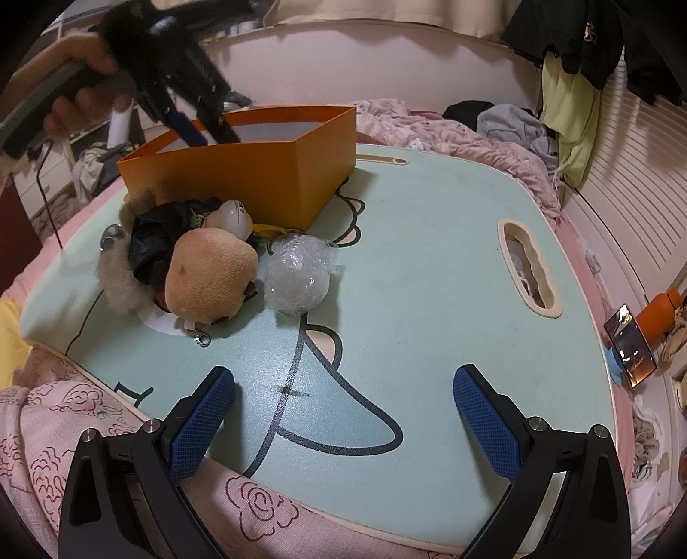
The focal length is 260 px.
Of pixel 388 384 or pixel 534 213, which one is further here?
pixel 534 213

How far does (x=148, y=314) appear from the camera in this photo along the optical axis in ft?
0.474

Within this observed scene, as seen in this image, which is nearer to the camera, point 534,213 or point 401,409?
point 401,409

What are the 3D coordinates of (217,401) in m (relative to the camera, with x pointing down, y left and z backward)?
(0.043, 0.050, -0.090)

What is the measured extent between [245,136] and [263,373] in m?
0.301

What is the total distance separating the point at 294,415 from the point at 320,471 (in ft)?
0.094

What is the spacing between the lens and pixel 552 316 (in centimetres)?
14.3

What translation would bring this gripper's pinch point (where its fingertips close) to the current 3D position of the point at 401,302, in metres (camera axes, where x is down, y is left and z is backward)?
(-0.031, -0.033, -0.023)

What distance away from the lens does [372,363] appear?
127 mm

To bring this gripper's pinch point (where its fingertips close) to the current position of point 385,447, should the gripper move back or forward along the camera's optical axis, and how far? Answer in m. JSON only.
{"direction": "back", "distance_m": 0.030}

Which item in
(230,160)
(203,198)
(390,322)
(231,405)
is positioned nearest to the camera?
(231,405)

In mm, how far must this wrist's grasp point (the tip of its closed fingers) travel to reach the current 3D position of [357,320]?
27

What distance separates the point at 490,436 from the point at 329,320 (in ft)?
0.325

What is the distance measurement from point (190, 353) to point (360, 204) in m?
0.175

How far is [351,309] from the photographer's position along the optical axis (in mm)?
149

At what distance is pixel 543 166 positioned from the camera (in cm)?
70.3

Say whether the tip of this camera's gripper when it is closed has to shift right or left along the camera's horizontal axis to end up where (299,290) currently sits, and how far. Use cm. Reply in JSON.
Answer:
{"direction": "left", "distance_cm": 2.3}

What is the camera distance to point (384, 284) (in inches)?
6.36

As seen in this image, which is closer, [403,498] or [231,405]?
[403,498]

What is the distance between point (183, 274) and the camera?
0.429 ft

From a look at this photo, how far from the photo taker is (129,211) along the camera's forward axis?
0.169 m

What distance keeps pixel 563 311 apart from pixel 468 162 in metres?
0.231

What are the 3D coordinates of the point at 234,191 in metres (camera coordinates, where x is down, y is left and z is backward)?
(-0.079, 0.086, -0.187)

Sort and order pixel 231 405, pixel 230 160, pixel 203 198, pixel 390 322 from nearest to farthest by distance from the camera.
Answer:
pixel 231 405, pixel 390 322, pixel 230 160, pixel 203 198

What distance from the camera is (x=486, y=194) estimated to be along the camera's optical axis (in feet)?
0.794

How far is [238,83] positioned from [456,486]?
6.281 ft

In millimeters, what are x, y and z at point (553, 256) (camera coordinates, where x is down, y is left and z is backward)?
(-32, -192, -185)
